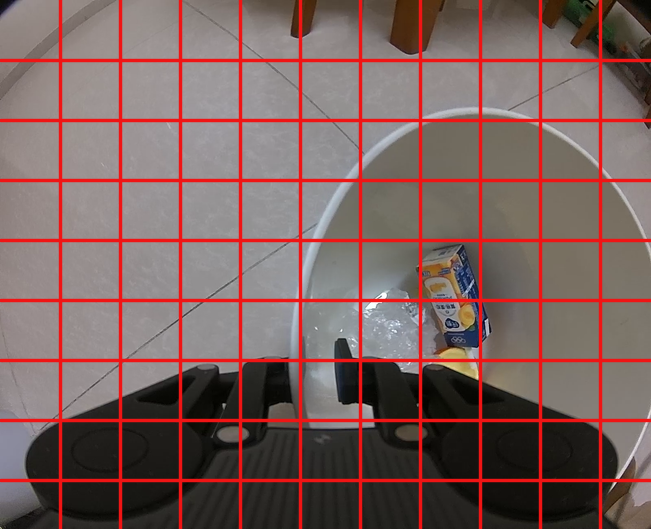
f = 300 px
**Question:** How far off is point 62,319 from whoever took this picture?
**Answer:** 38.7 cm

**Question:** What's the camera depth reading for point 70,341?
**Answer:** 37.8 cm

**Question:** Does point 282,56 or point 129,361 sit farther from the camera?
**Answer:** Point 282,56

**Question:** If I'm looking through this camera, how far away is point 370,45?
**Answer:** 52.5 cm

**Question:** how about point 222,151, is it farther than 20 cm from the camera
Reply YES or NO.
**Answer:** YES

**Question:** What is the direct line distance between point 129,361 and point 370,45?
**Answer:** 75.9 cm

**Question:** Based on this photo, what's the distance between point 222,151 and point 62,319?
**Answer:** 41.1 cm

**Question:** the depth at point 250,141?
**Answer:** 46.3 cm

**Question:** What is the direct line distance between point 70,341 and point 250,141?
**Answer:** 46.1 cm

